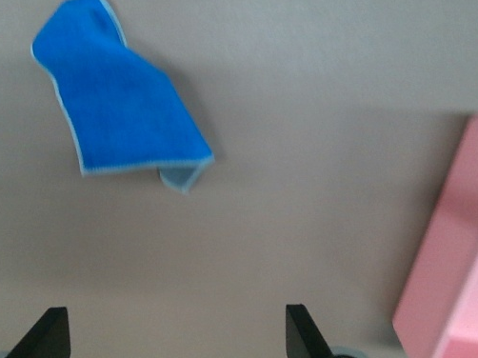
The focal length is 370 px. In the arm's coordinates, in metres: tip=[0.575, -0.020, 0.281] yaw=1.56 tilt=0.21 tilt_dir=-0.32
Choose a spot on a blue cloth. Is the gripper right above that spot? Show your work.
Blue cloth: pixel (128, 117)
Where the gripper would land: (205, 155)
Error right in the picture: about -0.088 m
Error up in the picture: about 0.043 m
Picture right, in the arm's axes = (cos(yaw), sin(yaw)) = (cos(1.56), sin(1.56)) = (0.011, 1.000)
Picture up, in the arm's axes = (-sin(yaw), cos(yaw)) = (-1.000, 0.011)
Move = error right * picture right + error up * picture up = -0.088 * (0.011, 1.000) + 0.043 * (-1.000, 0.011) = (-0.044, -0.088) m
New position = tip + move = (0.575, -0.020) + (-0.044, -0.088) = (0.531, -0.108) m
Length of the move = sqrt((-0.044)^2 + (-0.088)^2) = 0.098 m
Lined up (within 0.02 m)? 0.098 >= 0.02, so no
